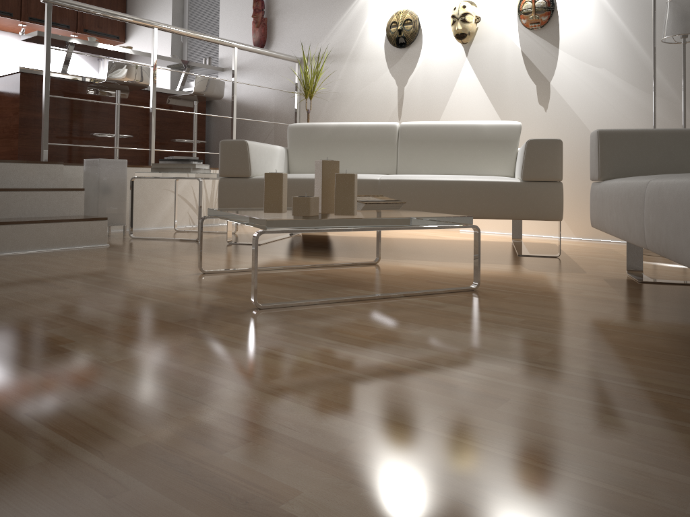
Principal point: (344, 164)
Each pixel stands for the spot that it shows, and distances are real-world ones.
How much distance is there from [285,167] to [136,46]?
4342 millimetres

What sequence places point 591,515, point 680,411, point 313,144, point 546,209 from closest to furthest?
point 591,515 → point 680,411 → point 546,209 → point 313,144

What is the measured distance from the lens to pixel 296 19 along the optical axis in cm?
550

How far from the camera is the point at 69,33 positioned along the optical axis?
686 cm

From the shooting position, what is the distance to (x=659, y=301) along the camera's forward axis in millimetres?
1842

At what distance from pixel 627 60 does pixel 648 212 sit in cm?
251

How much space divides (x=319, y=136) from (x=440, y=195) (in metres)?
1.10

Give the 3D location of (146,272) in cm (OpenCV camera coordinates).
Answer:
(-76, 42, 226)

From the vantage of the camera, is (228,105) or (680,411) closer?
(680,411)

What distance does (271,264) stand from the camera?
8.32ft

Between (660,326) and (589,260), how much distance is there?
1332 millimetres

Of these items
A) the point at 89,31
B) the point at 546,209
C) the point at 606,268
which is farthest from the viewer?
the point at 89,31

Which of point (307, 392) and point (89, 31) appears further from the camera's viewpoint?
point (89, 31)

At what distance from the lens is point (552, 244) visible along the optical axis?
11.7ft

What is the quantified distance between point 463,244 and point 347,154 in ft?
2.91

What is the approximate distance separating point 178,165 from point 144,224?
835 millimetres

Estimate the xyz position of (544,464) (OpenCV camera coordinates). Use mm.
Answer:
(257, 387, 761)

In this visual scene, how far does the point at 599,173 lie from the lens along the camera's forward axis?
2249 mm

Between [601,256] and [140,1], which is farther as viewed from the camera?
[140,1]

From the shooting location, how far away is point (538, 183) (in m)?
2.81

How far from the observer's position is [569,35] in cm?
393

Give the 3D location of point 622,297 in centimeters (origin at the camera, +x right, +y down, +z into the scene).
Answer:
(90, 43, 190)

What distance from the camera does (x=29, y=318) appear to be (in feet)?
4.93
